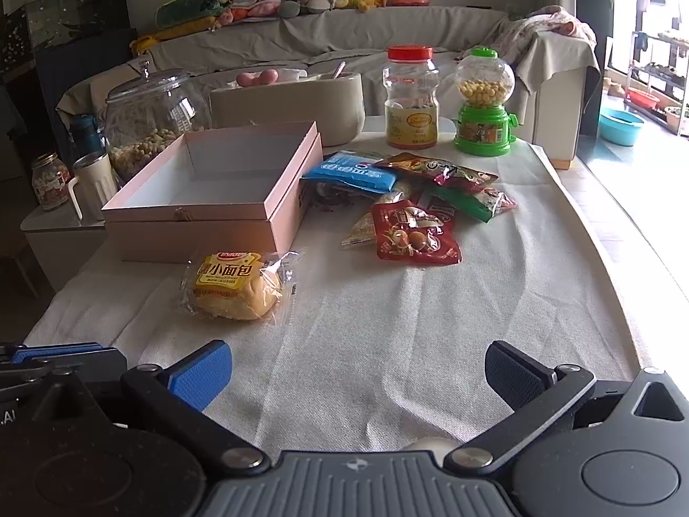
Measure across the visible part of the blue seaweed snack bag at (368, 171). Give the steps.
Real size ≈ 8.4 cm
Endpoints: (321, 163), (396, 177)
Size in pixels = √((396 - 321)² + (177 - 163)²) = 76 px
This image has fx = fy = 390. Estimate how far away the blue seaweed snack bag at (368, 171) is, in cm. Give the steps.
Depth = focal length × real size / size in pixels = 390 × 8.4 / 76 = 43.1 cm
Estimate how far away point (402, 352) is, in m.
0.263
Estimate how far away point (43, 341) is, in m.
0.278
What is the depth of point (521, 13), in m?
1.804
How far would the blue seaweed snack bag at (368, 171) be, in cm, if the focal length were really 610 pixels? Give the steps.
Depth = focal length × real size / size in pixels = 610 × 8.4 / 76 = 67.4 cm
